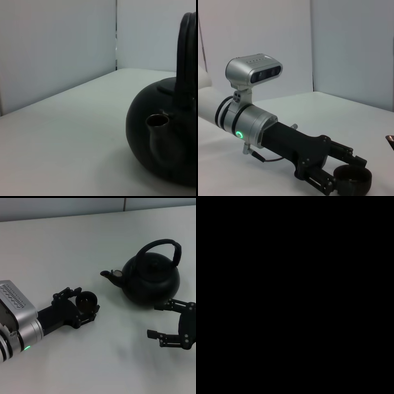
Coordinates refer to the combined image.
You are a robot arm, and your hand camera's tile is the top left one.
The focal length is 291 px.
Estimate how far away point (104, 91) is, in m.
0.599
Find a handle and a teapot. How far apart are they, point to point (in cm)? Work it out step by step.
Handle: pixel (188, 61), depth ≈ 24.1 cm
Teapot: pixel (193, 143), depth ≈ 24.1 cm
Difference in the image plane ≈ 6.7 cm
Depth difference = 24.1 - 24.1 = 0.0 cm
Distance = √(difference in the image plane² + depth difference²) = √(6.7² + 0.0²) = 6.7 cm
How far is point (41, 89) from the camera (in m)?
0.560
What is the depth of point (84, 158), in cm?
33.7
